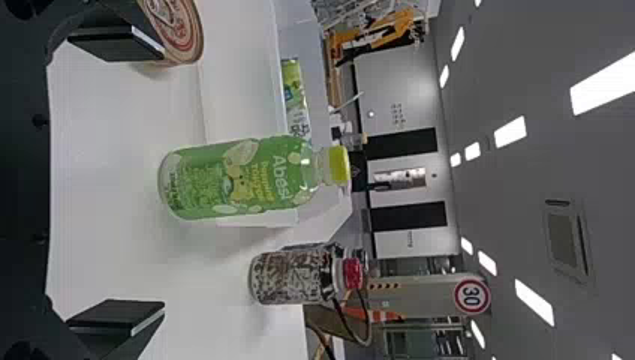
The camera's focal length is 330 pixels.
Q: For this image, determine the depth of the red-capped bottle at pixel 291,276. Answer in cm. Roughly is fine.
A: Depth: 39 cm.
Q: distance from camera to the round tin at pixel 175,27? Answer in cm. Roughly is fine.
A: About 26 cm.
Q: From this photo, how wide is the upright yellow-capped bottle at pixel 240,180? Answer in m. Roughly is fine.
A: About 0.06 m across.
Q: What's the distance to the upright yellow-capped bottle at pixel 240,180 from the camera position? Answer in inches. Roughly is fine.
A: Looks like 10 in.
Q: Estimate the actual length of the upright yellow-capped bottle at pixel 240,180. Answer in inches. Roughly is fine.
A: That's around 6 in.
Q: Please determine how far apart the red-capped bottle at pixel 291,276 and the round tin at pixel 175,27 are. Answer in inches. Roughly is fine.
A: Roughly 11 in.
